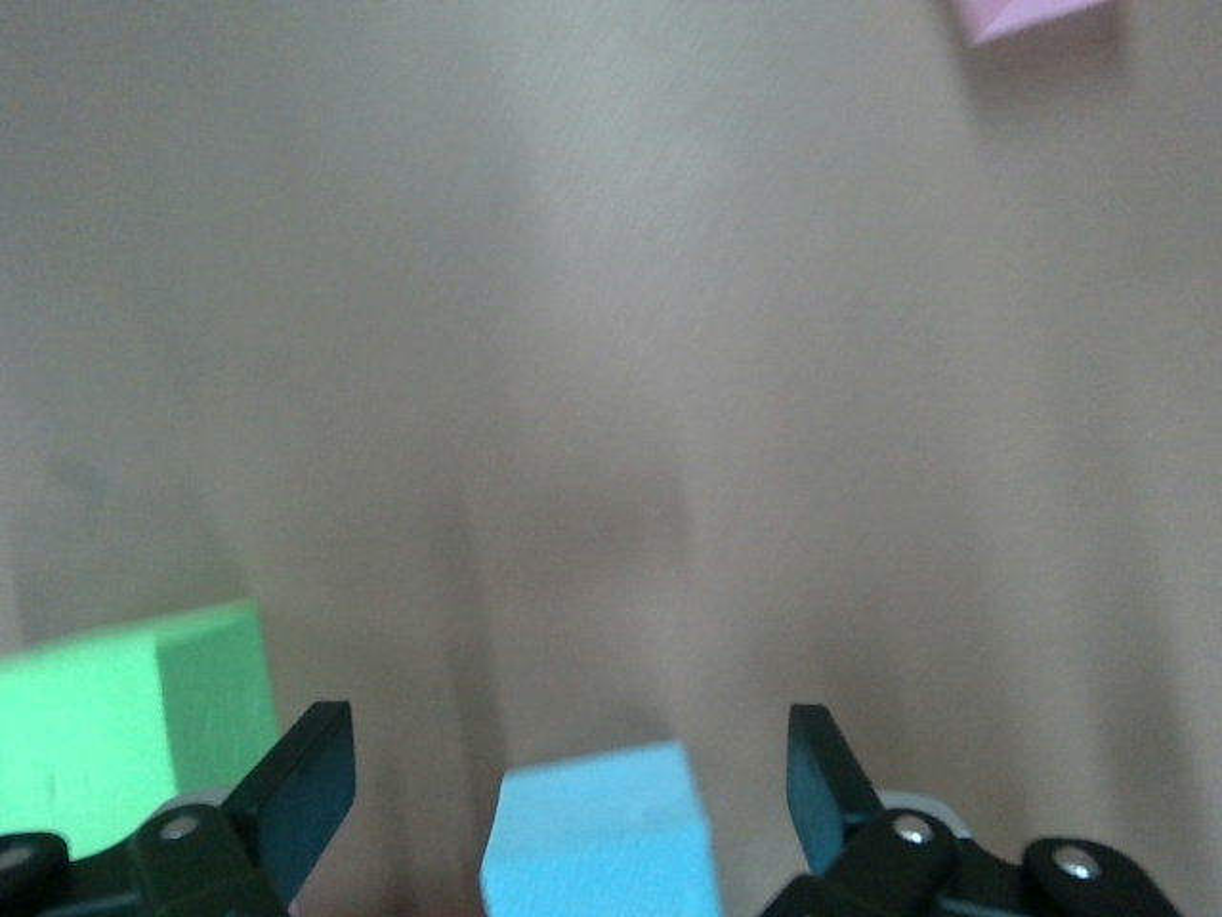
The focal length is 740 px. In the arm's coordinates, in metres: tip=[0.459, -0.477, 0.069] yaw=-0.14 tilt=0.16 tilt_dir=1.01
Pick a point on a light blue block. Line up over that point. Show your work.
Light blue block: pixel (600, 835)
Where the gripper would land: (571, 670)
Offset right in the picture ≈ 0.007 m
Offset up in the picture ≈ -0.026 m
Picture right, in the arm's axes = (cos(yaw), sin(yaw)) = (cos(-0.14), sin(-0.14)) = (0.990, -0.140)
Picture up, in the arm's axes = (-sin(yaw), cos(yaw)) = (0.140, 0.990)
Move = offset right * picture right + offset up * picture up = 0.007 * (0.990, -0.140) + (-0.026) * (0.140, 0.990) = (0.003, -0.027) m
Goal = tip + move = (0.459, -0.477) + (0.003, -0.027) = (0.462, -0.504) m
Length of the move = sqrt(0.003^2 + (-0.027)^2) = 0.027 m
Lined up to begin with (within 0.02 m)? 0.027 >= 0.02, so no
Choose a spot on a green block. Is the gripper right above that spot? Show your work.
Green block: pixel (125, 717)
Where the gripper would land: (571, 670)
Offset right in the picture ≈ -0.109 m
Offset up in the picture ≈ 0.004 m
Picture right, in the arm's axes = (cos(yaw), sin(yaw)) = (cos(-0.14), sin(-0.14)) = (0.990, -0.140)
Picture up, in the arm's axes = (-sin(yaw), cos(yaw)) = (0.140, 0.990)
Move = offset right * picture right + offset up * picture up = -0.109 * (0.990, -0.140) + 0.004 * (0.140, 0.990) = (-0.107, 0.019) m
Goal = tip + move = (0.459, -0.477) + (-0.107, 0.019) = (0.352, -0.458) m
Length of the move = sqrt((-0.107)^2 + 0.019^2) = 0.109 m
Lined up (within 0.02 m)? 0.109 >= 0.02, so no
